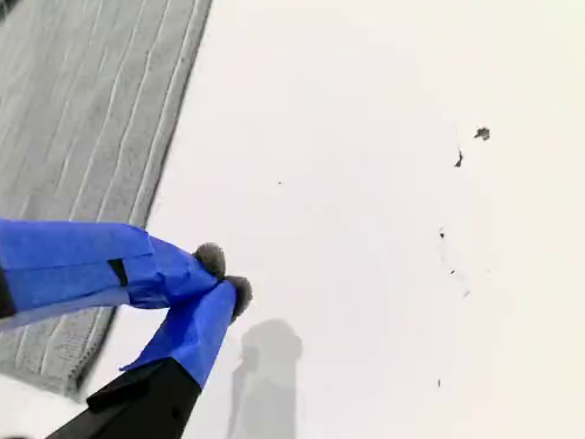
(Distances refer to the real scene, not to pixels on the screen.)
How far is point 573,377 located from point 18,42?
0.39 m

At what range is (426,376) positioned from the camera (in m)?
0.13

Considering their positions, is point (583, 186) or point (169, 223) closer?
point (583, 186)

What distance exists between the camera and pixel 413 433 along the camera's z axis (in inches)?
4.86

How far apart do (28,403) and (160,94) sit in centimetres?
14.2

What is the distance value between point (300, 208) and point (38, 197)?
164mm

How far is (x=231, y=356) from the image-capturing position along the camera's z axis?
0.16m

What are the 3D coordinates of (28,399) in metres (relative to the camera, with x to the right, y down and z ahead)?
(-0.108, 0.073, 0.211)

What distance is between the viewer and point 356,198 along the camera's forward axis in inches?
6.21

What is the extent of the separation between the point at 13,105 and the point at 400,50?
0.26m

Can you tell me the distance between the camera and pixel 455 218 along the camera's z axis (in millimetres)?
137

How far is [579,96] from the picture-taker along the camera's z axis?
0.426ft

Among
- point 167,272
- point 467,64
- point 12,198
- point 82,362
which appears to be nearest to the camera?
point 167,272

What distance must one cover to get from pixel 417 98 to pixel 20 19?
1.133 feet

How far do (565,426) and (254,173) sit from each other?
119mm

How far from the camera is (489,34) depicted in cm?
15.1

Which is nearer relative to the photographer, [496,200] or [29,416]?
[496,200]

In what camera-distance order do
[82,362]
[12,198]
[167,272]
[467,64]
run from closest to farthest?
[167,272] < [467,64] < [82,362] < [12,198]

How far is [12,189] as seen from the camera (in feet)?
0.94

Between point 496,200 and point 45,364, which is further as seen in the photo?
point 45,364

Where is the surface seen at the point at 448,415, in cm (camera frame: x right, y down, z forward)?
(3.5, 4.4, 12.1)

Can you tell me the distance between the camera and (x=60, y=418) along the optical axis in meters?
0.20

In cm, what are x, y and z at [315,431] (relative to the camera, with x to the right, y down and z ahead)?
(0.6, 5.5, 13.8)
